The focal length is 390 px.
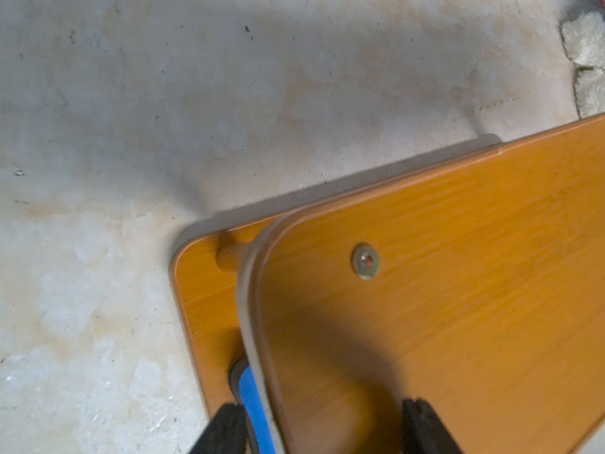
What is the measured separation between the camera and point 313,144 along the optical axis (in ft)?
0.845

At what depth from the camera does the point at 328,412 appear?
0.289ft

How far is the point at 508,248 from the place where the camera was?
11.9cm

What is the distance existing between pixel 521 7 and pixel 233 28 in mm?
305

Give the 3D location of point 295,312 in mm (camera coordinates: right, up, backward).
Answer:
(-1, -17, -86)

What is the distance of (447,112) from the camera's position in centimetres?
31.1

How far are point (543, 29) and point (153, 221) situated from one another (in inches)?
16.34

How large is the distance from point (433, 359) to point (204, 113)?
184mm

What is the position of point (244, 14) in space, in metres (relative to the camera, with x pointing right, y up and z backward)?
(-0.036, 0.127, -0.244)

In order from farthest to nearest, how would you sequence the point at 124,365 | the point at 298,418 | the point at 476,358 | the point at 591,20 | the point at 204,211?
the point at 591,20, the point at 204,211, the point at 124,365, the point at 476,358, the point at 298,418

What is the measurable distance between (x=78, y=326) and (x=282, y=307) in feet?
0.508

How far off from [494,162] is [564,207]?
0.129 feet

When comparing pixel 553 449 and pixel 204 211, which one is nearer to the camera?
pixel 553 449

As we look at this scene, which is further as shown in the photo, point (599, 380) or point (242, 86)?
point (242, 86)

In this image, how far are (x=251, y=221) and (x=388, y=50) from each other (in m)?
0.167

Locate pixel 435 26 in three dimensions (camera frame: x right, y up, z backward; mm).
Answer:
(112, 159, -313)

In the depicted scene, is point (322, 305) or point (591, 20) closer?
point (322, 305)

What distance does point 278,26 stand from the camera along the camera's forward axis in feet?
0.830

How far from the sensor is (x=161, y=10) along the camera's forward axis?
0.224m

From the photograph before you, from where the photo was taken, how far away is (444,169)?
109 mm

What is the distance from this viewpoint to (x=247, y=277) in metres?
0.085

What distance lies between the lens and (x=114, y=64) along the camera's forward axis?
0.694 feet

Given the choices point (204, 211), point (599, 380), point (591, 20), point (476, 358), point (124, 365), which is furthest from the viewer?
point (591, 20)
